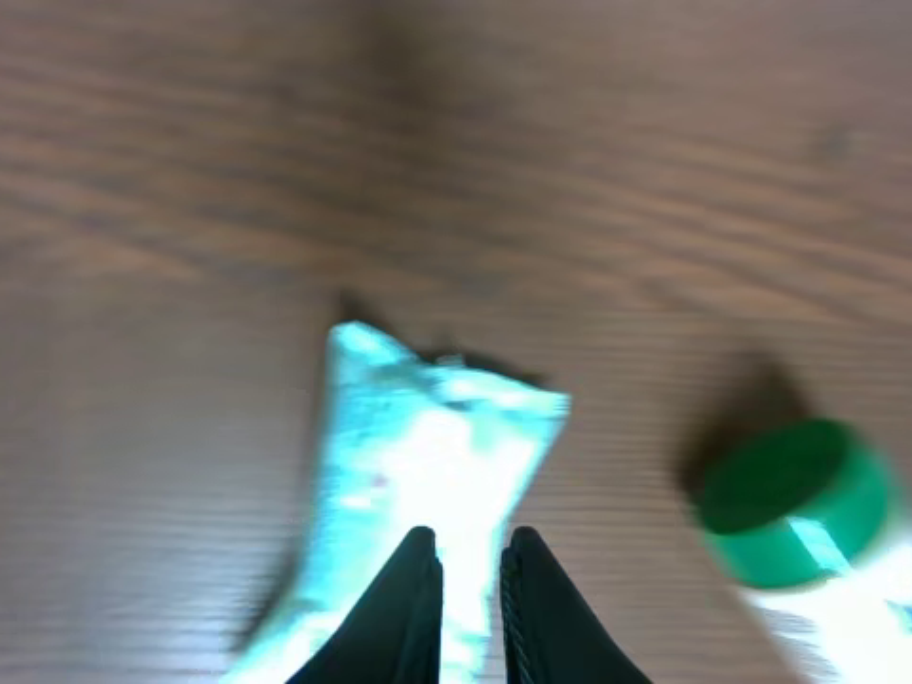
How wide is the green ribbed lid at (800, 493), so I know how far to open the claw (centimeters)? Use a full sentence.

The breadth of the green ribbed lid at (800, 493) is about 6.5 cm.

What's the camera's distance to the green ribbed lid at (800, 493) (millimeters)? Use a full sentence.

The z-distance from the camera to the green ribbed lid at (800, 493) is 205 mm.

